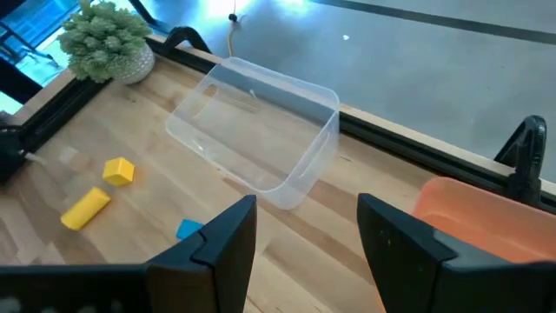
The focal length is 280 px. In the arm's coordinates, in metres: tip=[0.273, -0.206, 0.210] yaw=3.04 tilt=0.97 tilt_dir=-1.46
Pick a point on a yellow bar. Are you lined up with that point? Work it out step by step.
Yellow bar: at (93, 201)
Spot straight below the gripper: (357, 288)
Gap right in the picture ≈ -0.362 m
Gap up in the picture ≈ 0.126 m
Picture right, in the arm's axes = (cos(yaw), sin(yaw)) = (cos(3.04), sin(3.04)) = (-0.995, 0.101)
Picture up, in the arm's axes = (-sin(yaw), cos(yaw)) = (-0.101, -0.995)
Move = gap right · picture right + gap up · picture up = -0.362 · (-0.995, 0.101) + 0.126 · (-0.101, -0.995) = (0.347, -0.162) m
Target = tip + move = (0.273, -0.206) + (0.347, -0.162) = (0.620, -0.368) m
Distance to move = √(0.347² + (-0.162)²) = 0.383 m
Lined up (within 0.02 m)? 0.383 ≥ 0.02, so no
